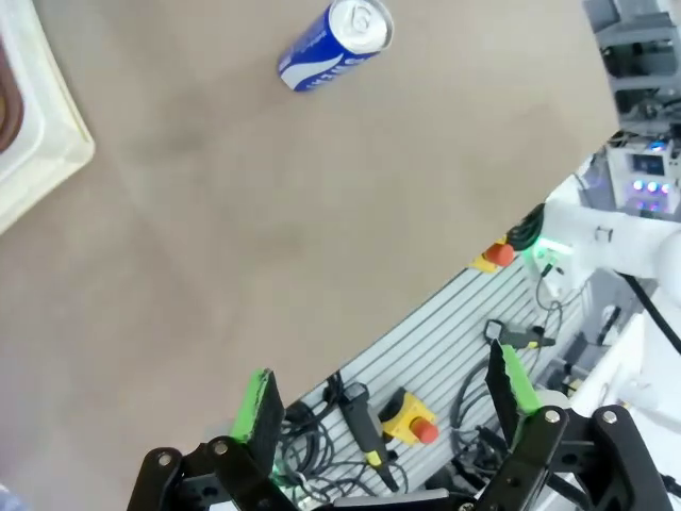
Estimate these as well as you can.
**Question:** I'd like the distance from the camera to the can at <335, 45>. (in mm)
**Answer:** 237 mm

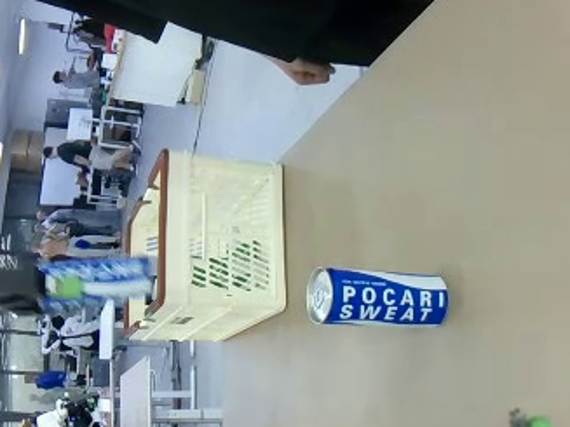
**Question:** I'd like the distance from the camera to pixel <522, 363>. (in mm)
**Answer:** 517 mm

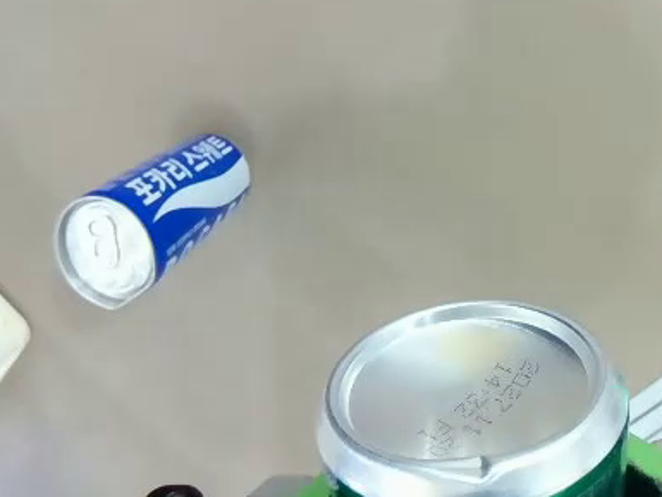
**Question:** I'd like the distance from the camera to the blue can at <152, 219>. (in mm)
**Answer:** 264 mm

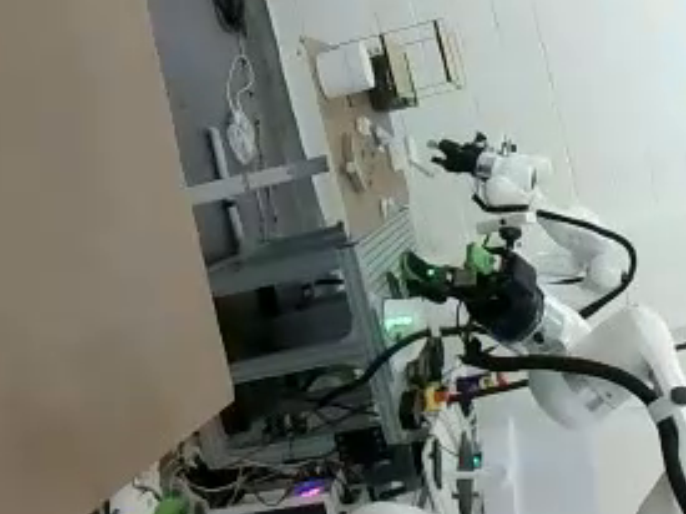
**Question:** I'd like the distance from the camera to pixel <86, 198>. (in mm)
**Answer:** 864 mm

